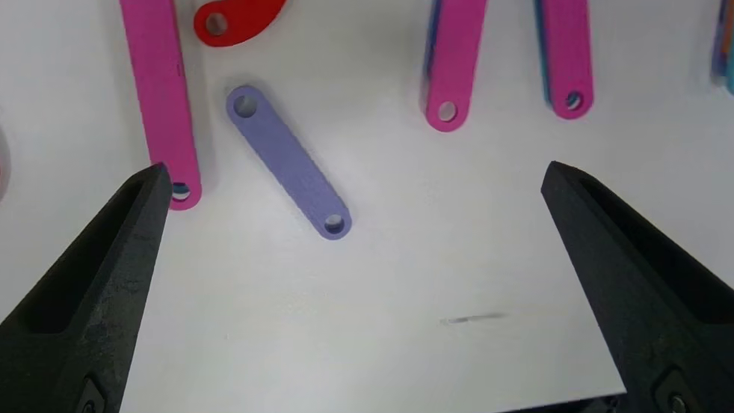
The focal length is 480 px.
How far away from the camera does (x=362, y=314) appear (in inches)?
10.46

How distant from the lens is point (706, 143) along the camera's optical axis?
0.273m

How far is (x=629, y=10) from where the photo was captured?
0.238 m

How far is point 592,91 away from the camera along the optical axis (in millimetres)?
237

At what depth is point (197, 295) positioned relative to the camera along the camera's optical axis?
241mm

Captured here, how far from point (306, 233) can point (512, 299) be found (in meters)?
0.126

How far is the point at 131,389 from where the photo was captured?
0.827ft

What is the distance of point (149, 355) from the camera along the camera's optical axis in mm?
247

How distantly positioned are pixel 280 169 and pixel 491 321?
15.2cm

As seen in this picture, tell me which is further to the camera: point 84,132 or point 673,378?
point 84,132

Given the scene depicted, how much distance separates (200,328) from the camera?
24.8 cm

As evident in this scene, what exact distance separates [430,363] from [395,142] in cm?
13.5

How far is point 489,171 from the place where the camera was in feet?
0.827

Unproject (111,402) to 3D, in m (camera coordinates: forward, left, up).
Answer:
(0.082, 0.045, -0.035)

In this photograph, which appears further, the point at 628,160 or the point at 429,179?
the point at 628,160

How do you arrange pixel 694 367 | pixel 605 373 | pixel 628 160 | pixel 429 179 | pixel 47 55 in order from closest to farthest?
pixel 694 367 → pixel 47 55 → pixel 429 179 → pixel 628 160 → pixel 605 373

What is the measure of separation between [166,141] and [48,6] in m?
0.071

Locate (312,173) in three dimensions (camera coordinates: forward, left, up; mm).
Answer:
(228, 26, 16)

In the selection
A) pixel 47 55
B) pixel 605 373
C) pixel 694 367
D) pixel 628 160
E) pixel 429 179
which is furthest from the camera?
pixel 605 373

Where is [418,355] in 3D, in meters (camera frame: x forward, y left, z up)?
(0.283, -0.029, -0.086)

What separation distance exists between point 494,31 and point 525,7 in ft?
0.058

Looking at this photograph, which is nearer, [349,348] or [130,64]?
[130,64]

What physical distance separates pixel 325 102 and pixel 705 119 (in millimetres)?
202
